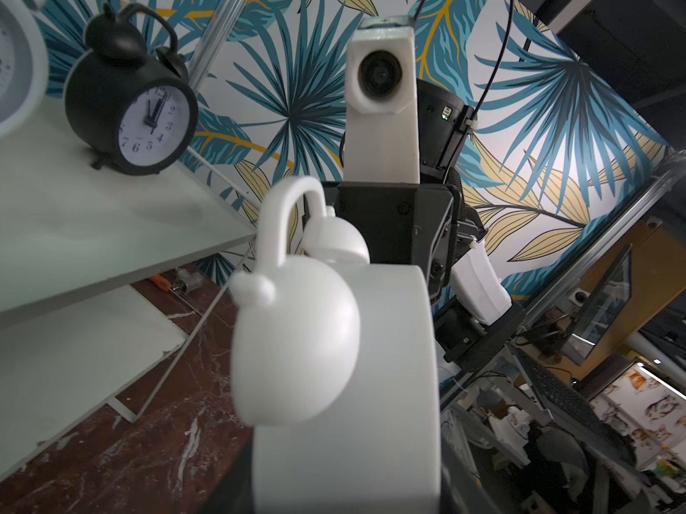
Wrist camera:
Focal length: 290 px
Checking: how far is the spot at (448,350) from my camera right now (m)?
0.462

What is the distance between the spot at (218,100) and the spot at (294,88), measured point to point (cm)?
20.6

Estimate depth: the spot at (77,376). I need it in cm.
27.2

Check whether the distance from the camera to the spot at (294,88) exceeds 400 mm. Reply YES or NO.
YES

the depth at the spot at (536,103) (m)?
0.644

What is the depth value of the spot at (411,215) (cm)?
16.9

